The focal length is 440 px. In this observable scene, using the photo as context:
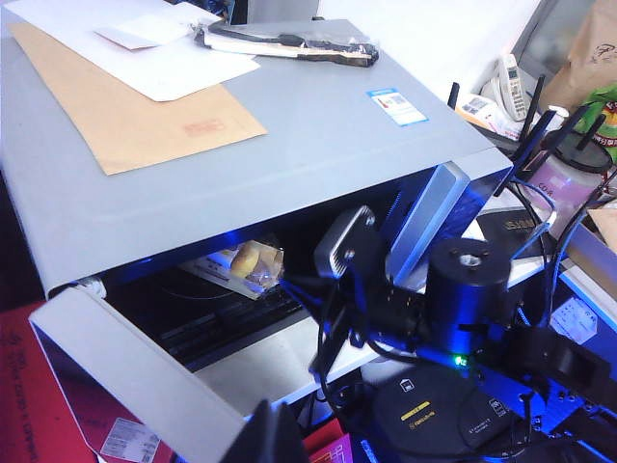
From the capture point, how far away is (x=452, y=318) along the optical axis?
33.8 cm

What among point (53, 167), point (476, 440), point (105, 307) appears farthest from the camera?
point (476, 440)

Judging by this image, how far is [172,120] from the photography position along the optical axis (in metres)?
0.377

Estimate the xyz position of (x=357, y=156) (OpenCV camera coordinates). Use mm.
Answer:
(38, -71, 409)

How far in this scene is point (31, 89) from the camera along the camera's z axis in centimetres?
35.9

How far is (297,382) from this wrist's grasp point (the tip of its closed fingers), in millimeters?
431

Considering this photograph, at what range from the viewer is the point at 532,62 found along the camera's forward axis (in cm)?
118.1

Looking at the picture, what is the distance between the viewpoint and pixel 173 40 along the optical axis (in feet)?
1.494

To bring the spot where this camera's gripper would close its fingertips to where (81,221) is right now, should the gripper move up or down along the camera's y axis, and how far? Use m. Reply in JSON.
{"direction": "up", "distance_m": 0.045}

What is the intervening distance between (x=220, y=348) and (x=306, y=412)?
0.330 metres

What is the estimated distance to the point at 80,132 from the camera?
340 mm

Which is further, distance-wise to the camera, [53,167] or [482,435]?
[482,435]

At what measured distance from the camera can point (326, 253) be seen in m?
0.362

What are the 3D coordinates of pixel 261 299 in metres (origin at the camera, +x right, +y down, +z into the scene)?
(-0.067, 0.081, 0.528)

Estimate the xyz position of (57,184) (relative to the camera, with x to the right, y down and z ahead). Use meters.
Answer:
(-0.179, -0.033, 0.304)

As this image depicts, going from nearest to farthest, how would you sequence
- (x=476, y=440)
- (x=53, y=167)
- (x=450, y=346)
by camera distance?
(x=53, y=167)
(x=450, y=346)
(x=476, y=440)

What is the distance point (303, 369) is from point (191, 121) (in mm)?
306

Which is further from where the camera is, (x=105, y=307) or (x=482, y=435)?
(x=482, y=435)

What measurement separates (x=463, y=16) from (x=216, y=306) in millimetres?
747

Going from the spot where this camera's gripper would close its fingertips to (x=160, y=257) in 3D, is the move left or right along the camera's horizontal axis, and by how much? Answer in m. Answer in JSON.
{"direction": "left", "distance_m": 0.095}

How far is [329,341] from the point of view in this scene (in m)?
0.392

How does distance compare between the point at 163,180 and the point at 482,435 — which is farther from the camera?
the point at 482,435

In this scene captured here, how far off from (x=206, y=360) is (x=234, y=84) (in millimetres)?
290

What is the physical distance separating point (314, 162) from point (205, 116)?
4.17 inches

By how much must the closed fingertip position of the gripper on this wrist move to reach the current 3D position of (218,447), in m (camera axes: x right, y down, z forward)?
(-0.042, 0.073, 0.133)

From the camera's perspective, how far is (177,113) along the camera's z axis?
38.4 cm

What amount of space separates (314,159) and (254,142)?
56 millimetres
